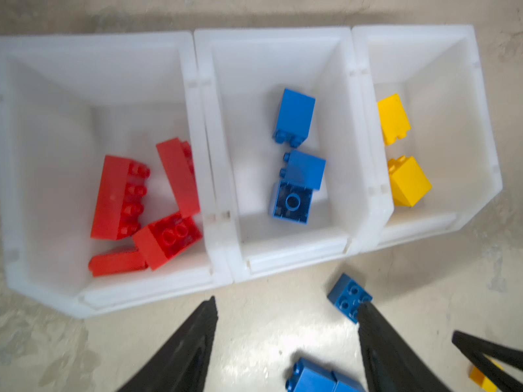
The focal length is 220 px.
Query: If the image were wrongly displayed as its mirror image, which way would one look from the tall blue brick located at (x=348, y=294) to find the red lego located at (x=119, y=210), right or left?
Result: right
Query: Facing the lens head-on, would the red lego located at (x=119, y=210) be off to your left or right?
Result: right
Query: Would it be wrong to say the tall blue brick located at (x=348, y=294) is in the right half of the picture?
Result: no
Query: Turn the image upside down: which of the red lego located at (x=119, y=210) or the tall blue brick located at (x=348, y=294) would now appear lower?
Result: the red lego
